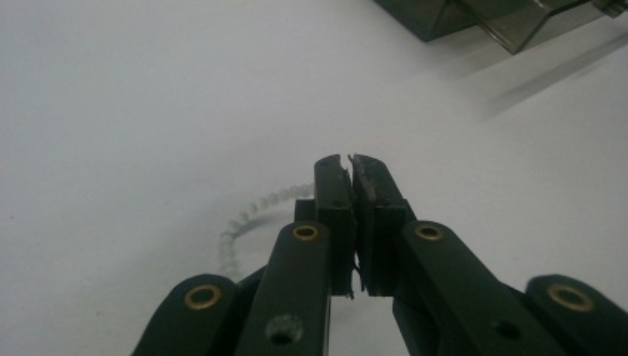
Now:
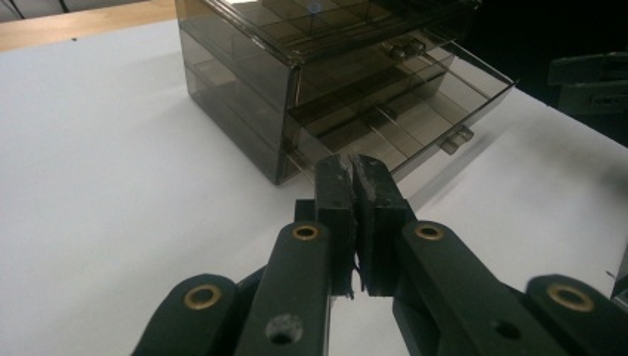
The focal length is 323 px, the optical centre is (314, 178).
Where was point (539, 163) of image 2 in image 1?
out of view
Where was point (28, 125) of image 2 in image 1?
out of view
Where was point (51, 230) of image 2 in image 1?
[242, 47]
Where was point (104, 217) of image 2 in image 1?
[281, 45]
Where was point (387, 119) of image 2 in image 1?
[523, 6]
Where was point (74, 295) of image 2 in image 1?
[272, 92]
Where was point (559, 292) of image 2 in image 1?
on the gripper
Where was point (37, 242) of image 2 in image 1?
[234, 53]
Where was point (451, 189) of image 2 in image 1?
[591, 70]
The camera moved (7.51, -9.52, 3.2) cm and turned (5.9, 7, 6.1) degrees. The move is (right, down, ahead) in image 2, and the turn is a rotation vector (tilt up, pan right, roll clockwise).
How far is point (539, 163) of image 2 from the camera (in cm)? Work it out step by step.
Match in image 1: out of view, so can't triangulate
Depth by eye ≈ 32.3 cm
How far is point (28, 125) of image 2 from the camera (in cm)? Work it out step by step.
Match in image 1: out of view, so can't triangulate
Depth by eye ≈ 24.9 cm
